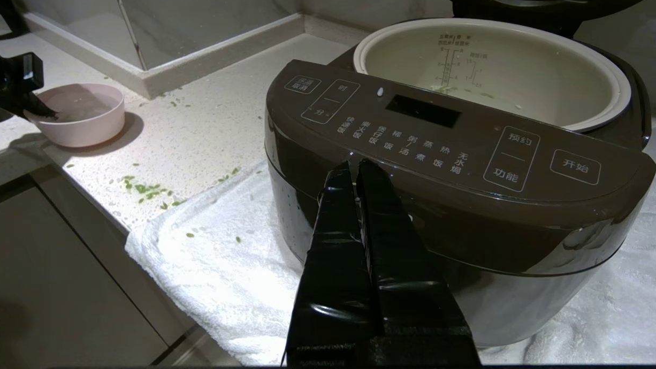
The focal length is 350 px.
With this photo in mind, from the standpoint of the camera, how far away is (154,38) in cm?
57.8

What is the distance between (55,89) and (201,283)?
393 millimetres

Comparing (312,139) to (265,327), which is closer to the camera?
(312,139)

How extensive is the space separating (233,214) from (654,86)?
637 millimetres

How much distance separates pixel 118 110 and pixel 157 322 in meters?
0.680

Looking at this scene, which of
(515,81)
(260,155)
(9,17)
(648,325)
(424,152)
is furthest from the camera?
(9,17)

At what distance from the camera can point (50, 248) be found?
61.4 centimetres

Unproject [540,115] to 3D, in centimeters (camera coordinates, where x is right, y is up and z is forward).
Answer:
(24.9, 8.1, 40.0)

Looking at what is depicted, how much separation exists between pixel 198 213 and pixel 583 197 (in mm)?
371

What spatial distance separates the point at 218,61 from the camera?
68.5 centimetres

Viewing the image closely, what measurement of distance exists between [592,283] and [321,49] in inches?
25.78

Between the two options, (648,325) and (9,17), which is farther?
(9,17)

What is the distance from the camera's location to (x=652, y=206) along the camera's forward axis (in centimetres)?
40.0

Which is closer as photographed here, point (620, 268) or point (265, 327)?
point (265, 327)

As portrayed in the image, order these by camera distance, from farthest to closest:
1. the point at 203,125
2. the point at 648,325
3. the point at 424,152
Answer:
the point at 203,125
the point at 648,325
the point at 424,152

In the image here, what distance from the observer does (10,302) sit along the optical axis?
62.4cm

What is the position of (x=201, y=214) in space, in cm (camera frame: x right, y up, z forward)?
(-15.0, -3.6, 40.5)

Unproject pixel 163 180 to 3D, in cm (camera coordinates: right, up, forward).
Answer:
(-22.0, 0.5, 45.6)

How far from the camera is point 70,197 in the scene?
1.947 ft

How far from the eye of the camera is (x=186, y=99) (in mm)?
608

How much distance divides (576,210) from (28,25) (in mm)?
1105

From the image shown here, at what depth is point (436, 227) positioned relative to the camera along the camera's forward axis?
0.173m

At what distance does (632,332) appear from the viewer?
301mm
